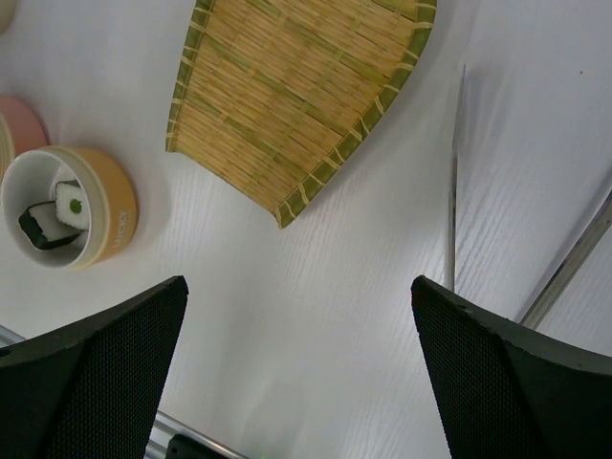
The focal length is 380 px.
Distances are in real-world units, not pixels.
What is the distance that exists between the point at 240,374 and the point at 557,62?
0.37 m

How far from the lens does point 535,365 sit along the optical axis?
2.75 inches

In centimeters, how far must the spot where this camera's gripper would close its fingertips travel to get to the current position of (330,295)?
18.5

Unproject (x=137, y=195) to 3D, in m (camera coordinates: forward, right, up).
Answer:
(0.369, -0.167, 0.037)

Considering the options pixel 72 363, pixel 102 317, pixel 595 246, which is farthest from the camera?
pixel 595 246

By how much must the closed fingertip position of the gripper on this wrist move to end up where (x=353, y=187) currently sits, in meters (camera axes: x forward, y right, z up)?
(0.156, 0.042, 0.057)

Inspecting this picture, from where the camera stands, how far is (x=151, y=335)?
0.12 metres

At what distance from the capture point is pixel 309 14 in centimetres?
28.1

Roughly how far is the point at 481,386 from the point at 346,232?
22.6 centimetres

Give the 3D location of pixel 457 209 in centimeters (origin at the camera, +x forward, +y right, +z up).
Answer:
(28.4, 11.5, 1.7)

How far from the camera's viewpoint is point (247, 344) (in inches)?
14.38

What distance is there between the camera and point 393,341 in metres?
0.32

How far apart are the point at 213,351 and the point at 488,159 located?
305mm

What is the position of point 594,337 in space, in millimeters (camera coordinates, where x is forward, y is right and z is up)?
(272, 212, -77)

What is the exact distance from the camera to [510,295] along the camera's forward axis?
0.28 meters

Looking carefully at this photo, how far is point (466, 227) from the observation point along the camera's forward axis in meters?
0.28

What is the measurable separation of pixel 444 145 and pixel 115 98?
0.990 feet

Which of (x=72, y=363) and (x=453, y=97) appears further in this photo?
(x=453, y=97)

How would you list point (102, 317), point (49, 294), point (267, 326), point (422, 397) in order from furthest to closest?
point (49, 294), point (267, 326), point (422, 397), point (102, 317)

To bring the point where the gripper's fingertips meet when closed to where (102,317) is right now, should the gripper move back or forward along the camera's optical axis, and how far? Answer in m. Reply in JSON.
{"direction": "back", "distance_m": 0.049}

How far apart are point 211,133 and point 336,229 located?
0.13m

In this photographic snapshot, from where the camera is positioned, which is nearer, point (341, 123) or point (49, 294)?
point (341, 123)

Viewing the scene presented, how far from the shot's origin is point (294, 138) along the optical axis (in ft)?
0.96

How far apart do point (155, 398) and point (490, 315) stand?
4.13 inches

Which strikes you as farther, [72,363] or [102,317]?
[102,317]

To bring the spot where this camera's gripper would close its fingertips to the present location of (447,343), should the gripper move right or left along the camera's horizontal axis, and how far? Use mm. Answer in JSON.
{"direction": "right", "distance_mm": 46}

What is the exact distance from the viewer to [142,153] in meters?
0.36
